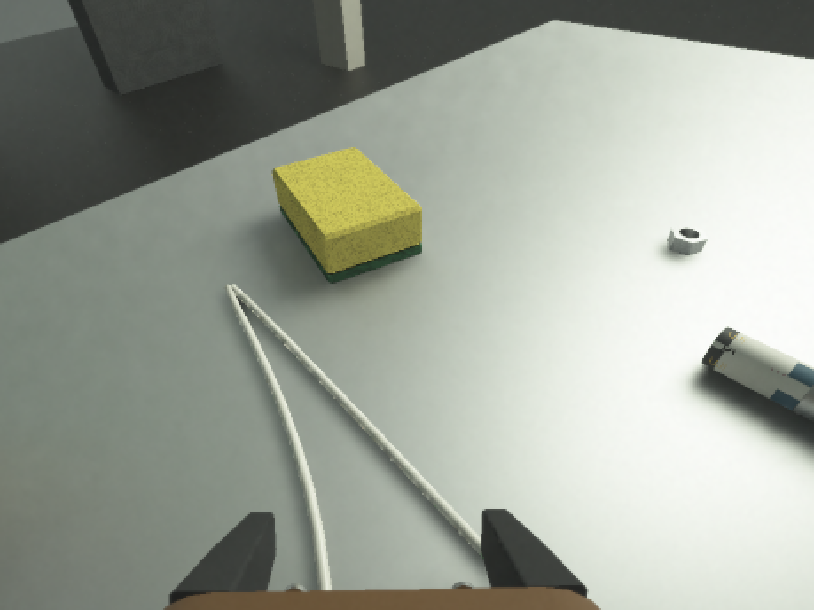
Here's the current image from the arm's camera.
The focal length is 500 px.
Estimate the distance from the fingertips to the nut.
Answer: 23.0 centimeters
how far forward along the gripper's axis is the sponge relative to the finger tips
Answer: 13.7 centimeters
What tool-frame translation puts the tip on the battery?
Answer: 16.2 centimeters to the right, 3.0 centimeters up and 3.9 centimeters forward
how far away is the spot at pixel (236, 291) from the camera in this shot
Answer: 26.6 centimeters
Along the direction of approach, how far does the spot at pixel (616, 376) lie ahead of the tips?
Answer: 7.0 centimeters
